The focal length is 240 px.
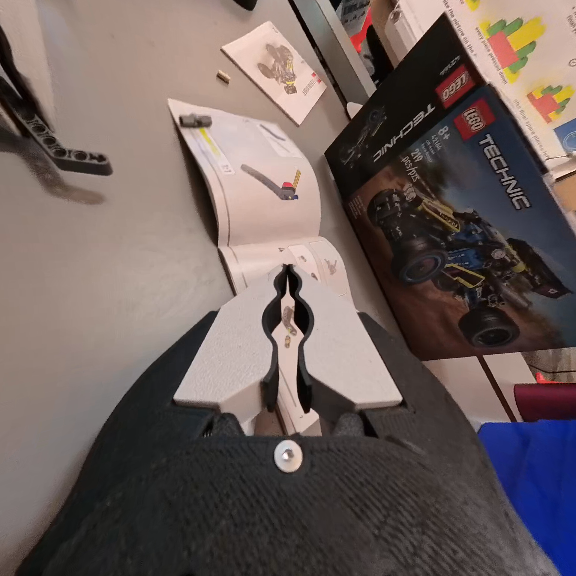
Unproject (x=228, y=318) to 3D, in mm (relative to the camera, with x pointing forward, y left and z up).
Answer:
(91, 22, -11)

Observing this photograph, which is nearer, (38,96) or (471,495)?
(471,495)

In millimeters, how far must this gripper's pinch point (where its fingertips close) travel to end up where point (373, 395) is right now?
100

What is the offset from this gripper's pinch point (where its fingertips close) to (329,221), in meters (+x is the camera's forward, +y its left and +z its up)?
(0.101, -0.044, 0.056)

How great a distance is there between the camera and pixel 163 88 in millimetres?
190

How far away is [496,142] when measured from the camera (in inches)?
6.69

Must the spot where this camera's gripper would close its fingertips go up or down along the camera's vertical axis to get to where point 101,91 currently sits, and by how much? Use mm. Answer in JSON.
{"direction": "up", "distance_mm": 116}

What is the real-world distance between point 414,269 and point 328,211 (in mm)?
105

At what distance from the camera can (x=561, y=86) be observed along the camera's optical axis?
22.9 centimetres

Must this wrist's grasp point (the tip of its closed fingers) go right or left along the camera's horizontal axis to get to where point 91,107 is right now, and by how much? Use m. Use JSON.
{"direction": "left", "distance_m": 0.125}

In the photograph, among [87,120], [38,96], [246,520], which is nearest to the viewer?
[246,520]

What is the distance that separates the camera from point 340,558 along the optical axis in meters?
0.04

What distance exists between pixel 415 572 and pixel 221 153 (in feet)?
0.68

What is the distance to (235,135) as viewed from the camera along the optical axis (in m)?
0.20

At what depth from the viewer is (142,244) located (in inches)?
5.65

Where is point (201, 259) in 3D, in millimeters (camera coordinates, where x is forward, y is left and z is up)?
(161, 58, 19)

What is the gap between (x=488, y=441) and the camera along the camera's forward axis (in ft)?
0.84

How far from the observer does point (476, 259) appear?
193 mm

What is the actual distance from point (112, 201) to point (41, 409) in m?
0.11

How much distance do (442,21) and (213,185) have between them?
21.1cm

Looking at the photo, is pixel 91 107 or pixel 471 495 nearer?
pixel 471 495

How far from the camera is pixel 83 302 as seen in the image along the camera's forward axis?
120 millimetres

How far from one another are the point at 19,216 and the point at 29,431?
0.320 feet

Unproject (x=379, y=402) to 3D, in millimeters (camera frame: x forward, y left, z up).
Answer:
(64, -24, -30)

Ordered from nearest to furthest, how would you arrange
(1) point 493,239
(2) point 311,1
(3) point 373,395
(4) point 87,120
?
(3) point 373,395, (4) point 87,120, (1) point 493,239, (2) point 311,1

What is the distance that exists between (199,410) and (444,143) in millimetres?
244

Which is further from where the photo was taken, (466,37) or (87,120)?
(466,37)
